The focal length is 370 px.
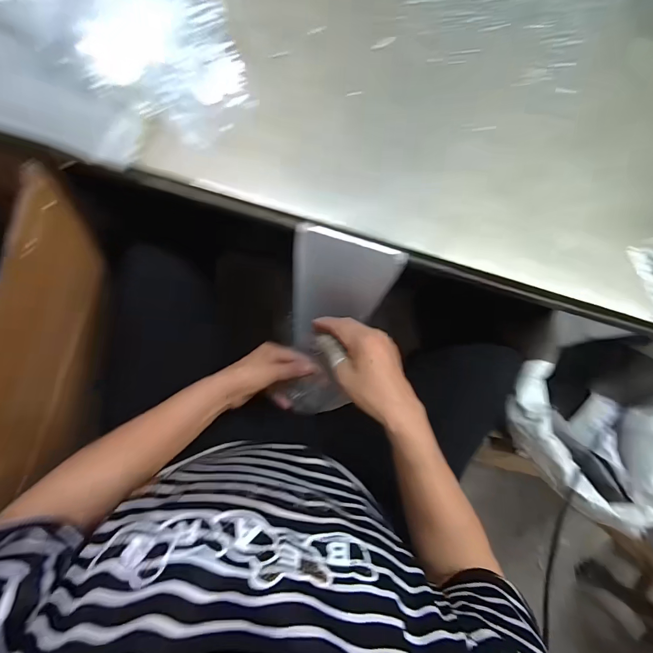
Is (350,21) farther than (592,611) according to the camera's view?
No

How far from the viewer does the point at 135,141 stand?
380 mm

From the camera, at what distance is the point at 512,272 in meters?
0.437

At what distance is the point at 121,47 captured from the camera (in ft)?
1.246

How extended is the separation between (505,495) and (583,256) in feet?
3.053

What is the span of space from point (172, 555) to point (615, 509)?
580 mm

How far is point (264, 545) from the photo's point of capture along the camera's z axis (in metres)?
0.262

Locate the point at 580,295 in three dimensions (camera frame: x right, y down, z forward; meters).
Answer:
(0.294, -0.036, 0.429)

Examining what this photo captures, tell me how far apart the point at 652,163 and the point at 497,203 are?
0.735 ft

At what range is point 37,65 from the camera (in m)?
0.365

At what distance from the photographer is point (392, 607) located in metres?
0.243

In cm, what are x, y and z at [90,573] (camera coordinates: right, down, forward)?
(-14.7, 15.4, 23.1)

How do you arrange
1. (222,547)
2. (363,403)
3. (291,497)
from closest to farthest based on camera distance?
(222,547) < (291,497) < (363,403)

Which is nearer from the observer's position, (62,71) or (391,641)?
(391,641)

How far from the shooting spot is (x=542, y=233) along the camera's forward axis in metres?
0.433

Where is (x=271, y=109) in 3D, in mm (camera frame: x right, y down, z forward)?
(-61, -239, 408)

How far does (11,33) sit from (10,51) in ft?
0.064

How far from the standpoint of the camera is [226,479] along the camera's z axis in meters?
0.327

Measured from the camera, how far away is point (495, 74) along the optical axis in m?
0.426

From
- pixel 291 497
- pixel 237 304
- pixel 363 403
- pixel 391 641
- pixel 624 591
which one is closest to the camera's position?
pixel 391 641

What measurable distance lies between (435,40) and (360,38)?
0.292 feet

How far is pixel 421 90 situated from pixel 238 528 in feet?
1.631
